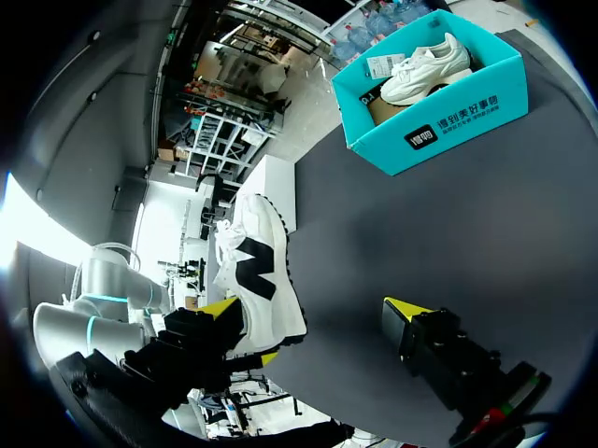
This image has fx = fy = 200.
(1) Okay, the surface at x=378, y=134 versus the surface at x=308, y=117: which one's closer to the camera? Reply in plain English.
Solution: The surface at x=378, y=134, by the look of it.
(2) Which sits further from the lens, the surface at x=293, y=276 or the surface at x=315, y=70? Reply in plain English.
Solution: The surface at x=315, y=70, it's more distant.
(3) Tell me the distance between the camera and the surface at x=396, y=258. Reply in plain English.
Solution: Estimated at 39.5 cm.
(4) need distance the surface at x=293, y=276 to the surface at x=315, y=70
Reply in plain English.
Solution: Roughly 356.7 cm in a straight line.
